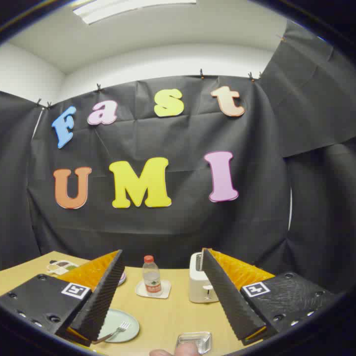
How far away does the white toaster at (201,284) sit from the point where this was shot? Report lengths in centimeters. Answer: Somewhere near 35.7 cm.
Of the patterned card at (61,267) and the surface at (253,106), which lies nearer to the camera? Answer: The patterned card at (61,267) is nearer the lens.
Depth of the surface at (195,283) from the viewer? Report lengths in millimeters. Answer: It's 365 mm away.
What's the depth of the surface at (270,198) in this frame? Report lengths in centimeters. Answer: Close to 76.6 cm.
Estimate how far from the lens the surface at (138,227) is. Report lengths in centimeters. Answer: About 82.4 cm.
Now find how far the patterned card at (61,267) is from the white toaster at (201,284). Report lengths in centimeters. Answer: Estimated: 71.8 cm.
